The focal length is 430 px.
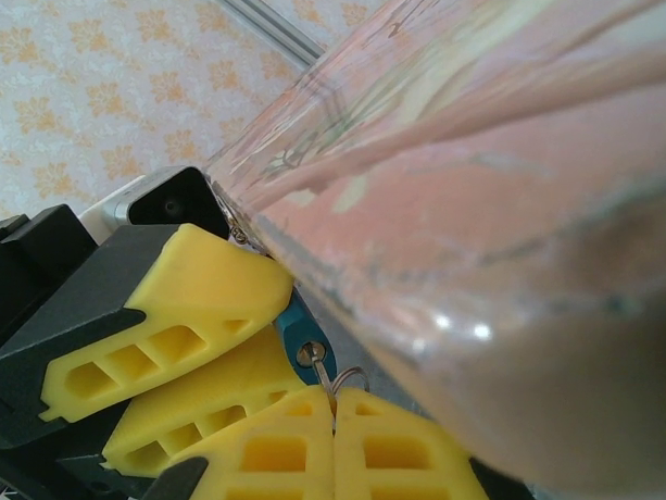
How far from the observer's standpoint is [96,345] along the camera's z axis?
9.8 cm

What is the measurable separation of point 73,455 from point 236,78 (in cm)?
70.8

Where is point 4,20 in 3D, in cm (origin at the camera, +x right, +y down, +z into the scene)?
(-45.6, -32.0, 59.1)

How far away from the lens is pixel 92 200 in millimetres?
643

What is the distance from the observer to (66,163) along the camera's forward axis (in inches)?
24.69

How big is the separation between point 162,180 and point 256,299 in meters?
0.10

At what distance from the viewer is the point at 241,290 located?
108 millimetres

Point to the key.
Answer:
[326, 376]

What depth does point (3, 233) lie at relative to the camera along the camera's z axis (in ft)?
0.43

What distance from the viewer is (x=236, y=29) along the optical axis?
721 mm

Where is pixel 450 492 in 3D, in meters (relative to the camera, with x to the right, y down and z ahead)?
(0.016, 0.033, 0.057)

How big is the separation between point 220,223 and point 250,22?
64.0 centimetres

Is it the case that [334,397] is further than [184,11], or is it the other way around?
[184,11]

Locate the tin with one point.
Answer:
(507, 189)

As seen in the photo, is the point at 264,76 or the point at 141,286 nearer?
the point at 141,286

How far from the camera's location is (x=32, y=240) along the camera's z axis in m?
0.13

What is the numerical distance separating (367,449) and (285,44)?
30.75 inches

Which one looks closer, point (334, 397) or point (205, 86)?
point (334, 397)

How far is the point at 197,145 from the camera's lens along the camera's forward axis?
70.2 centimetres
